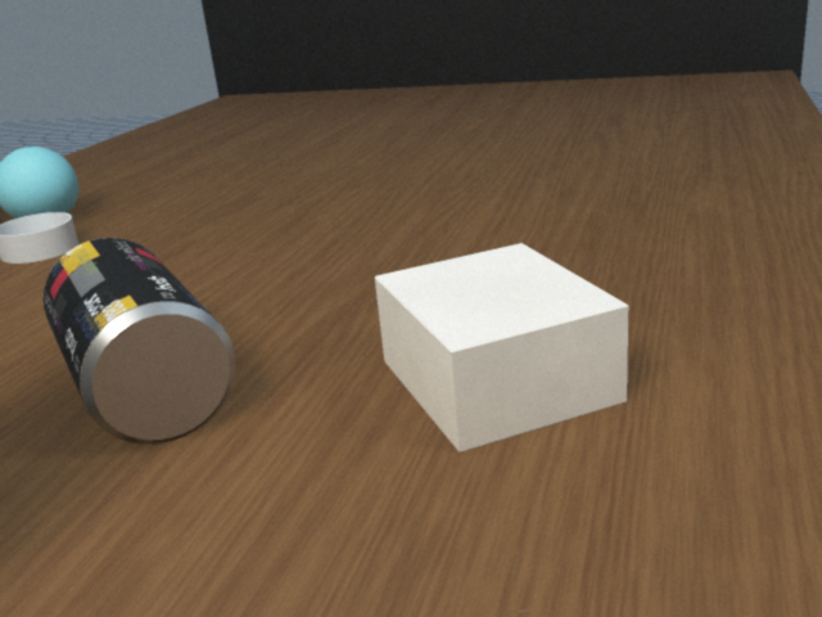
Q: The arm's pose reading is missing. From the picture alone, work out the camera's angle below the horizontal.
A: 24°
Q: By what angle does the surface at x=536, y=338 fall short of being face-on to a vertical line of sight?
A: 90°
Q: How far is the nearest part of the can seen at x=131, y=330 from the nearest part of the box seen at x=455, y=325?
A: 7 centimetres
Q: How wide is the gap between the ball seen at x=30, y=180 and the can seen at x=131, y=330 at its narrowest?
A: 28 centimetres
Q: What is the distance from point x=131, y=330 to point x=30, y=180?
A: 41 centimetres
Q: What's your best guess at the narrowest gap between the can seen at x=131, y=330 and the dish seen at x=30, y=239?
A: 21 centimetres
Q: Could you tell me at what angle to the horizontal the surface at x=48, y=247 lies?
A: 90°
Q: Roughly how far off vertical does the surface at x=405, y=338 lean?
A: 0°
